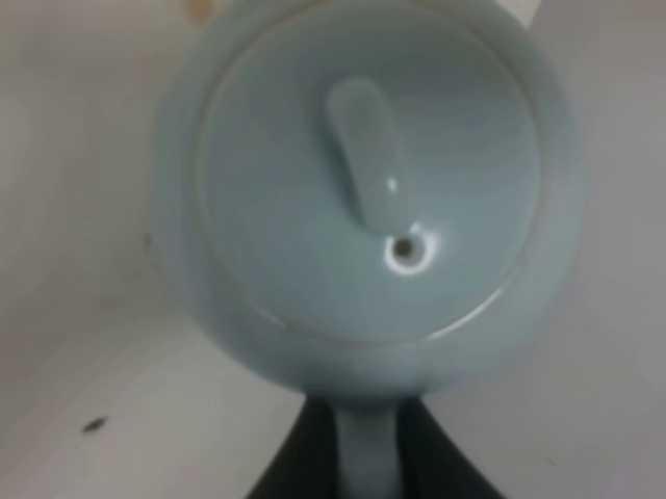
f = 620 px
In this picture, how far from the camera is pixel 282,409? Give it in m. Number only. 0.354
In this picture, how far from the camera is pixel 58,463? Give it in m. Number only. 0.247
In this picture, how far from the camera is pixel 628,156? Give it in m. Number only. 0.303
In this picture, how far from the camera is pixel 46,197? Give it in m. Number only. 0.190
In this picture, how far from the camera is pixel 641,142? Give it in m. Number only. 0.303
